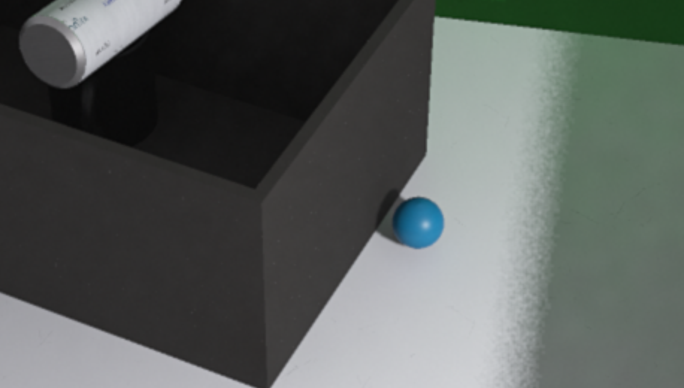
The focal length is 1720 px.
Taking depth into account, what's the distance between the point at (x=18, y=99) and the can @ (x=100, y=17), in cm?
19.1 centimetres
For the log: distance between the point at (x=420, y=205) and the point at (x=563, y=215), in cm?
11.6 centimetres
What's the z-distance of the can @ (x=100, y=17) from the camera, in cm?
116.8 centimetres
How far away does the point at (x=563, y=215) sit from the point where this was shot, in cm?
124.7 centimetres
